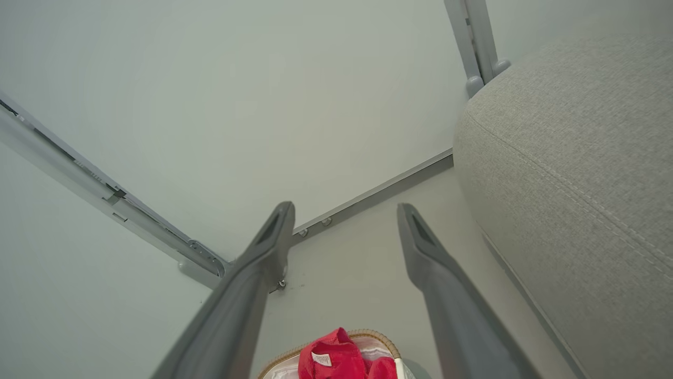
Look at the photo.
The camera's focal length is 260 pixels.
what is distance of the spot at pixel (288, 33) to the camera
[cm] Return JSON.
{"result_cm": 53.9}
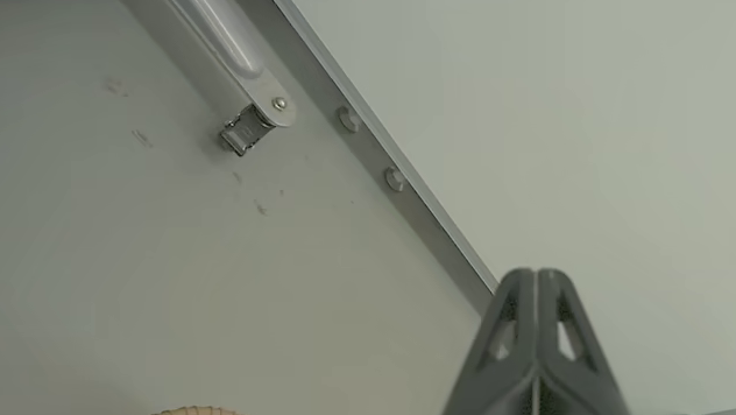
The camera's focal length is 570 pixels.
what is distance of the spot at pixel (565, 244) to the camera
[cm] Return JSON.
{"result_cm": 71.1}
